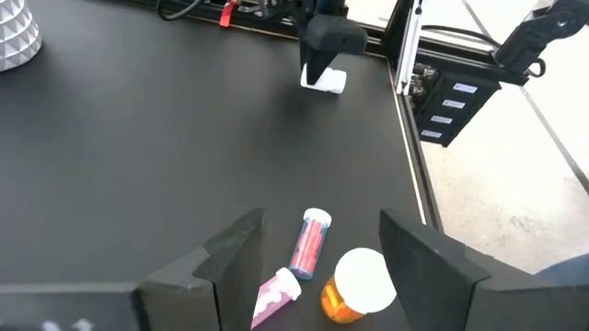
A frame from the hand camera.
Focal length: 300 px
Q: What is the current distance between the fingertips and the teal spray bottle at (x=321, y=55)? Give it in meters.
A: This photo doesn't show any teal spray bottle.
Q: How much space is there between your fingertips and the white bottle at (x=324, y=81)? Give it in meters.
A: 0.347 m
